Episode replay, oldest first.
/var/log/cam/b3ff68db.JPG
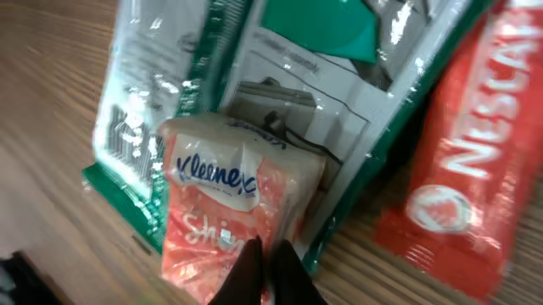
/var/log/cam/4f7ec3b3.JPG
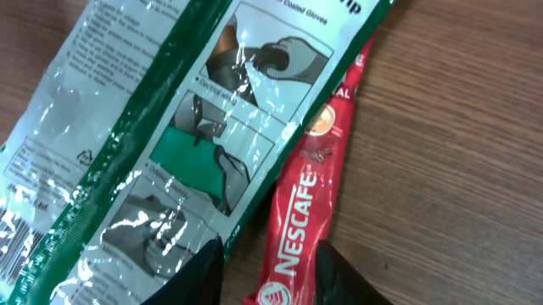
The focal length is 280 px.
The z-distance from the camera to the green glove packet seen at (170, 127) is thirteen centimetres.
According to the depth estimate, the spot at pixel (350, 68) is thirteen centimetres from the camera.
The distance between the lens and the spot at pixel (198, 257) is eight centimetres.
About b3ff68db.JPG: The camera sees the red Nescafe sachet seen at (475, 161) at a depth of seven centimetres.
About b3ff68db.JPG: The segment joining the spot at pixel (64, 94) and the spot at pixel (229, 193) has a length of eighteen centimetres.
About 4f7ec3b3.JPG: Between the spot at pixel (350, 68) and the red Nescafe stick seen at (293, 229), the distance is eight centimetres.
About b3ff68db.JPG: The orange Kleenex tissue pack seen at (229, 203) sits nine centimetres from the camera.
